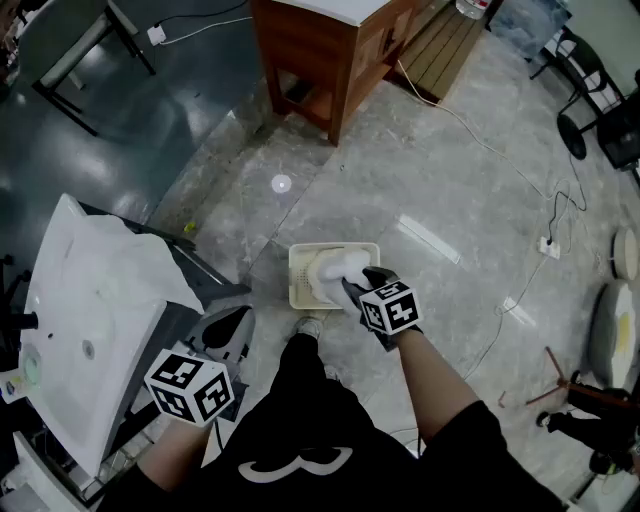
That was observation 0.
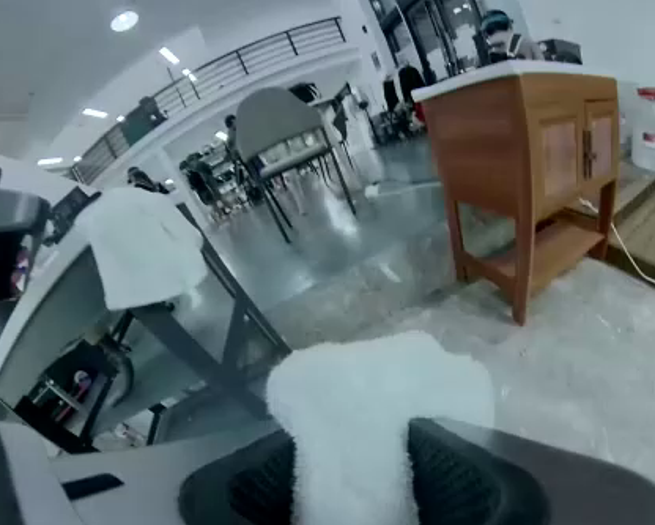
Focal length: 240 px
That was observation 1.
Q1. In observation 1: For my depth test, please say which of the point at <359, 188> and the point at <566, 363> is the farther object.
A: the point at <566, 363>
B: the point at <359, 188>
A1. B

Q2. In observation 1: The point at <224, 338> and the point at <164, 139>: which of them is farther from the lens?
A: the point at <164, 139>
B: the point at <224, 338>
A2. A

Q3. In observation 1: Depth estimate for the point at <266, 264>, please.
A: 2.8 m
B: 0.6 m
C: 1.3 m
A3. C

